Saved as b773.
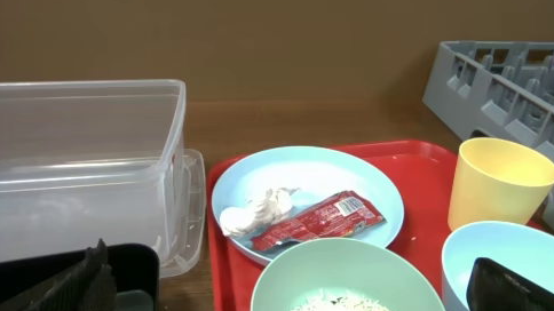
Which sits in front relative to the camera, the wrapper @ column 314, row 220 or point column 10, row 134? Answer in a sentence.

Of point column 10, row 134 and the wrapper @ column 314, row 220, the one nearer the lens is the wrapper @ column 314, row 220.

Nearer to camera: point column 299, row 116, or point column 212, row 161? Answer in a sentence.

Of point column 299, row 116 and point column 212, row 161, the camera is closer to point column 212, row 161.

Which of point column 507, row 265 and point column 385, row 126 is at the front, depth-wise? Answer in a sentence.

Between point column 507, row 265 and point column 385, row 126, the lens is nearest to point column 507, row 265.

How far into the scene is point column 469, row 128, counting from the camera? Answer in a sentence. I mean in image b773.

Point column 469, row 128 lies at roughly 49.7 cm from the camera.

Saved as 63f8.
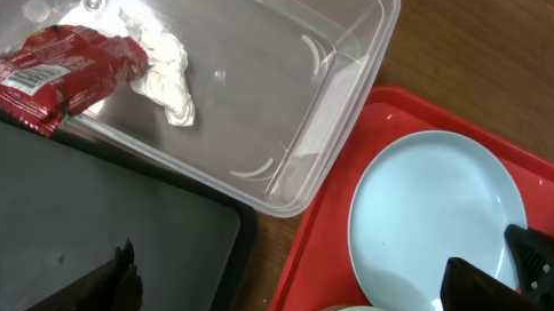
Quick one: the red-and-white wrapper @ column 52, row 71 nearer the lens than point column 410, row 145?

Yes.

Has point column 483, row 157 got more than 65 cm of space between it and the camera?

No.

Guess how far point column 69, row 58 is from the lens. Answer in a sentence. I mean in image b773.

The distance between the lens and point column 69, row 58 is 55.6 cm.

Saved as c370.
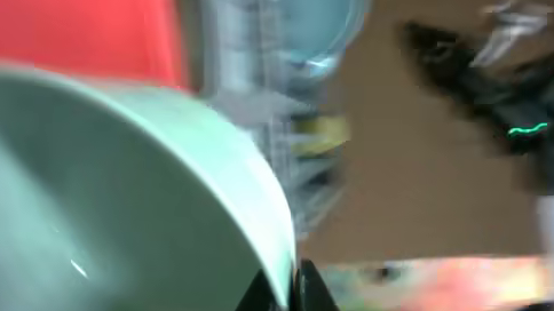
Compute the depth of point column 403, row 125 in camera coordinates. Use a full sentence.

The camera's distance to point column 403, row 125 comes out to 102.2 cm.

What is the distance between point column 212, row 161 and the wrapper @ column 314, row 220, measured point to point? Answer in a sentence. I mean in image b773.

The distance from point column 212, row 161 to the wrapper @ column 314, row 220 is 17.5 cm.

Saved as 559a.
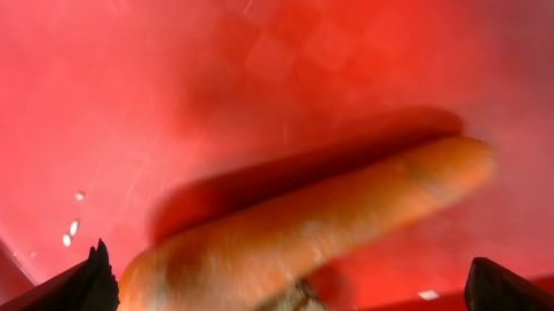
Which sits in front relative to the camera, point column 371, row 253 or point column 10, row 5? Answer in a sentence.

Checking point column 371, row 253 against point column 10, row 5, the one with less depth is point column 10, row 5.

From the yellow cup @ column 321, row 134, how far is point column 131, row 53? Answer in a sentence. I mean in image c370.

The distance separating the yellow cup @ column 321, row 134 and point column 131, row 53 is roughly 49.3 cm.

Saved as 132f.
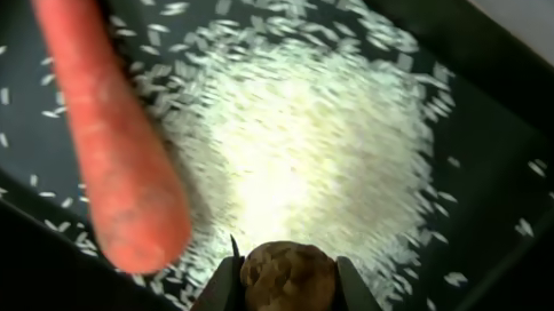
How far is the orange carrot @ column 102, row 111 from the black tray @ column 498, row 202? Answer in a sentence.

The straight-line distance between the orange carrot @ column 102, row 111 and the black tray @ column 498, row 202 is 16.5 cm.

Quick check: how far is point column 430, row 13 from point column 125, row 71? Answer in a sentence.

Point column 430, row 13 and point column 125, row 71 sit about 12.0 cm from each other.

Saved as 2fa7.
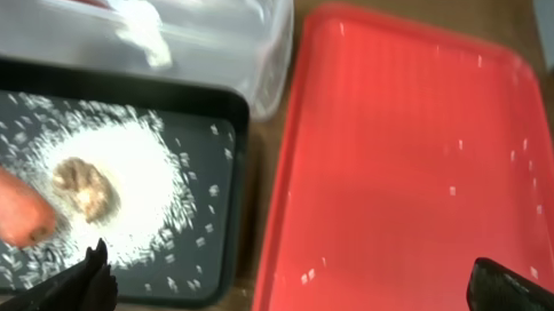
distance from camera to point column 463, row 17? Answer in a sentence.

The distance from the camera to point column 463, row 17 is 49.6 cm.

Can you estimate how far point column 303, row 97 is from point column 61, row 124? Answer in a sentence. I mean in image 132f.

The direct distance between point column 61, row 124 and point column 303, row 97 works out to 10.6 cm.

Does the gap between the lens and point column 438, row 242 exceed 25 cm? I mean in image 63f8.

Yes.

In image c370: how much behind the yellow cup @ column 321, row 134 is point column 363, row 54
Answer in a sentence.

Along the depth axis, point column 363, row 54 lies beyond the yellow cup @ column 321, row 134 by 26.5 cm.

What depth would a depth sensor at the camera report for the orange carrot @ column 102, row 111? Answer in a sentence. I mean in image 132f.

The estimated depth of the orange carrot @ column 102, row 111 from the camera is 13.4 cm.

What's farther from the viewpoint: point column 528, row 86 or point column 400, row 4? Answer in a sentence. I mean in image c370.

Comparing point column 528, row 86 with point column 400, row 4, the object at greater depth is point column 400, row 4.

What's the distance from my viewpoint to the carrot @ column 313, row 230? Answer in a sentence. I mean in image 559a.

The z-distance from the camera to the carrot @ column 313, row 230 is 11.2 cm.

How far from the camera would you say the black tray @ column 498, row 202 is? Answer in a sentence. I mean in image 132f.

The range from the camera to the black tray @ column 498, row 202 is 15.8 cm.

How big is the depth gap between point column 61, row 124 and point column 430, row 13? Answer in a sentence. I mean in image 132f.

With point column 430, row 13 set to zero depth, point column 61, row 124 sits at 4.2 cm.

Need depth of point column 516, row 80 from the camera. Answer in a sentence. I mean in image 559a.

Point column 516, row 80 has a depth from the camera of 11.2 cm.

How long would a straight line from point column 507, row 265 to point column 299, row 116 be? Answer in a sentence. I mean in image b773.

The distance separating point column 507, row 265 and point column 299, row 116 is roughly 35.1 cm.

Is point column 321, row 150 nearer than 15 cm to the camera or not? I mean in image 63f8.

No.

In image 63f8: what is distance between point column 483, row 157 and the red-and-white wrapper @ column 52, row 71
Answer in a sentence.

The Euclidean distance from point column 483, row 157 to the red-and-white wrapper @ column 52, row 71 measures 35.9 cm.

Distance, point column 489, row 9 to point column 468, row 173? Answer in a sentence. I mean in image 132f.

The distance of point column 489, row 9 from point column 468, row 173 is about 6.6 cm.

